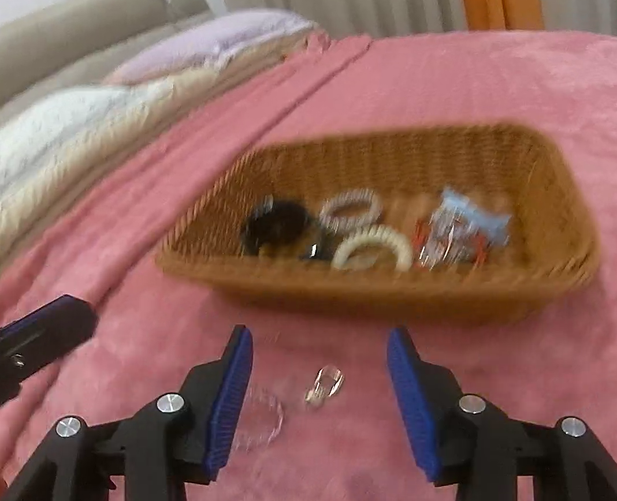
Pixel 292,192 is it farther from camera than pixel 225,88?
No

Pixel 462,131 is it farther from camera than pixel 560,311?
Yes

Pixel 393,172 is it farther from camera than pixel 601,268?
Yes

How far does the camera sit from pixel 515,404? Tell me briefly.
Pixel 515,404 sits about 148 millimetres away.

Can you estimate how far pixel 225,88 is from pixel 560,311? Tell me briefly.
Looks like 841 millimetres.

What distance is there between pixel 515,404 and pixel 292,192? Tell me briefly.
About 282 millimetres, straight-line.

